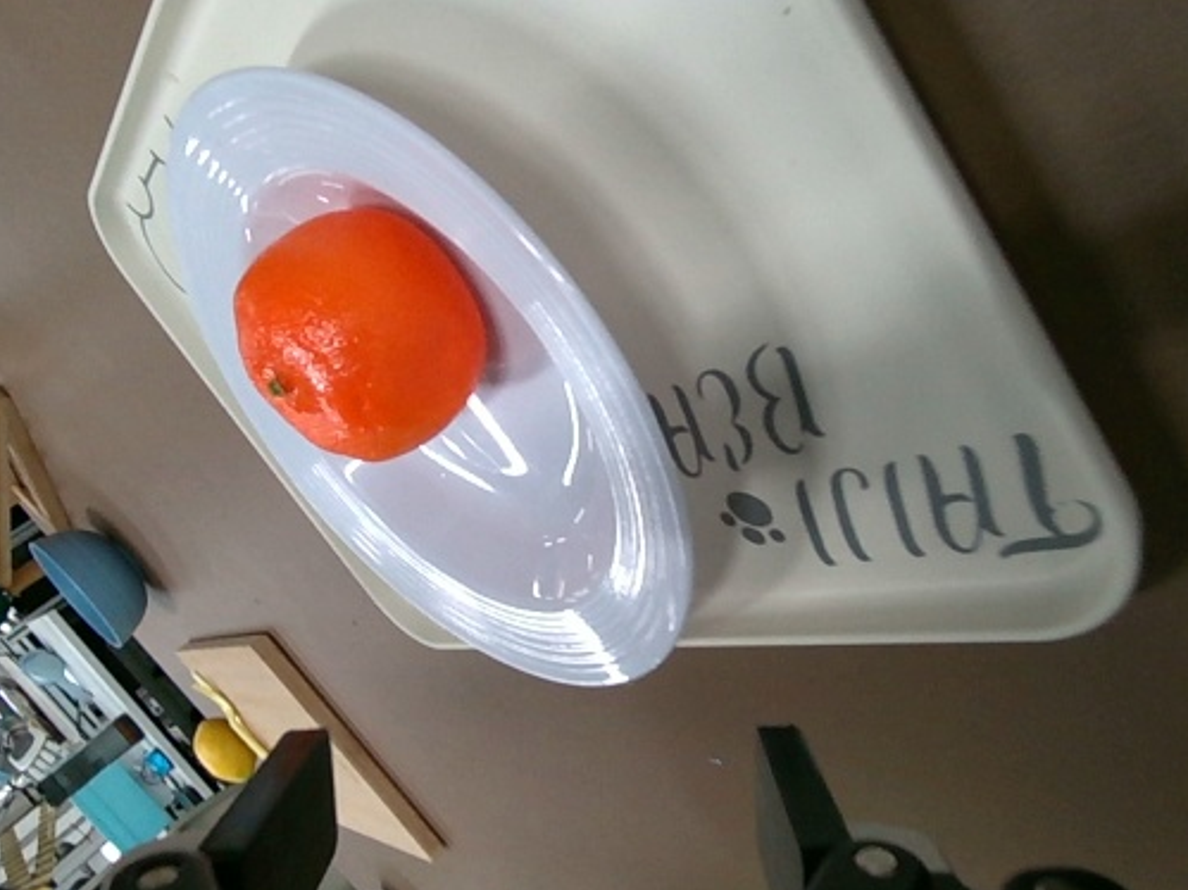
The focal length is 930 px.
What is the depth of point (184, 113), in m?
0.27
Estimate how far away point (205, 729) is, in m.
1.07
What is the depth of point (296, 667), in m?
0.73
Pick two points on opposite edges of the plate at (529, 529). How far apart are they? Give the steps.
Actual size ≈ 20.9 cm
Edge pixels: (196, 93), (660, 661)
Size in pixels = √((660 - 196)² + (661 - 93)²) = 733 px
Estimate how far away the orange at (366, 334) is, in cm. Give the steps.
Actual size ≈ 7.0 cm
Edge pixels: (278, 241), (448, 421)
Size in pixels = √((448 - 278)² + (421 - 241)²) = 248 px
Distance = focal length × actual size / size in pixels = 930 × 7.0 / 248 = 26.2 cm
